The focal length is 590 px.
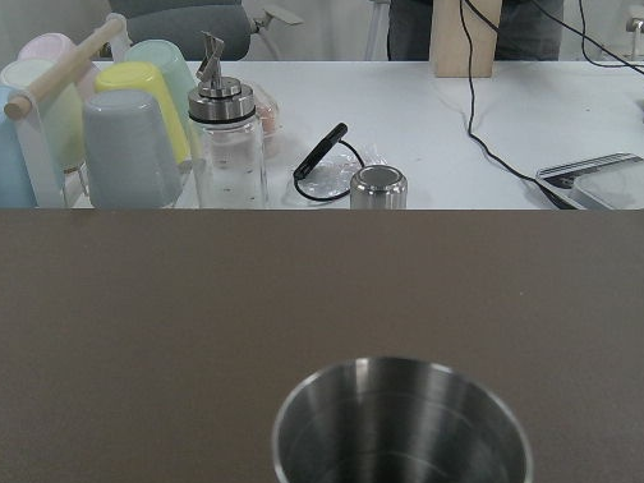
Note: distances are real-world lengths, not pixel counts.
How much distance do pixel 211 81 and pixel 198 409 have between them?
267 mm

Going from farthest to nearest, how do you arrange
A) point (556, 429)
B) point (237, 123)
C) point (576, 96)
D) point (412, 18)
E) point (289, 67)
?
point (412, 18) → point (289, 67) → point (576, 96) → point (237, 123) → point (556, 429)

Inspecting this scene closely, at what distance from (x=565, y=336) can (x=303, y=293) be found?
0.495 feet

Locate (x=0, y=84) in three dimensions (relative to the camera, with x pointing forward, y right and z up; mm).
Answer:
(489, -260, 127)

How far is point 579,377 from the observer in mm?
299

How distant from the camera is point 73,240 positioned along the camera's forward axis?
1.343ft

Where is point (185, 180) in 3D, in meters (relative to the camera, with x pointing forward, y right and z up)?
(0.526, -0.119, 0.053)

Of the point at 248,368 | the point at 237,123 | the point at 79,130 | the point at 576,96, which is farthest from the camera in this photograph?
the point at 576,96

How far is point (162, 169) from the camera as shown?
48.5cm

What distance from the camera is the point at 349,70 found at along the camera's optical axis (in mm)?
1022

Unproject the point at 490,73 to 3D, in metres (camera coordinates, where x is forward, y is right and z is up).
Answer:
(0.984, 0.279, 0.279)

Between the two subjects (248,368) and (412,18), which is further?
(412,18)

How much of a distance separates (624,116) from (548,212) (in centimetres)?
52.0

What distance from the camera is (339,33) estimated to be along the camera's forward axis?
2.208 m

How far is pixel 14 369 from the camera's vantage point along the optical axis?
12.25 inches

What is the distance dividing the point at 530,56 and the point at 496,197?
69.0cm

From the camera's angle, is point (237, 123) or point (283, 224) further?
point (237, 123)

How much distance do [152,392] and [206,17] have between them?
70.95 inches

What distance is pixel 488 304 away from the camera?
34.6 cm

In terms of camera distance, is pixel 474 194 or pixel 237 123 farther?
pixel 474 194

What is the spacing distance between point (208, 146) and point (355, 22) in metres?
1.877

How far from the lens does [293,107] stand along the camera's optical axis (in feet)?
2.904

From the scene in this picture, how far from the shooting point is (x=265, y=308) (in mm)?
348
